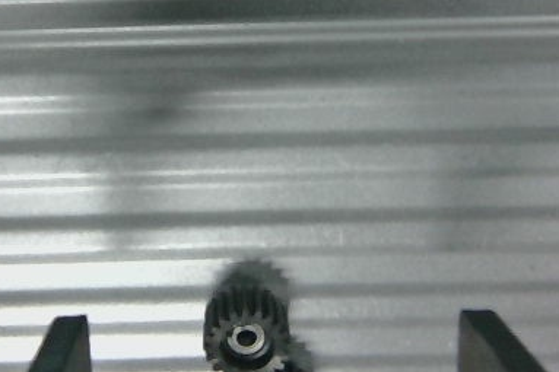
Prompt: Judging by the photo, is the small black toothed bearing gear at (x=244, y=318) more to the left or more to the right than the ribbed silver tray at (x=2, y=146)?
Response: right

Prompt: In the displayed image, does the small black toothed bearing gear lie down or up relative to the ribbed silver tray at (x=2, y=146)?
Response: down

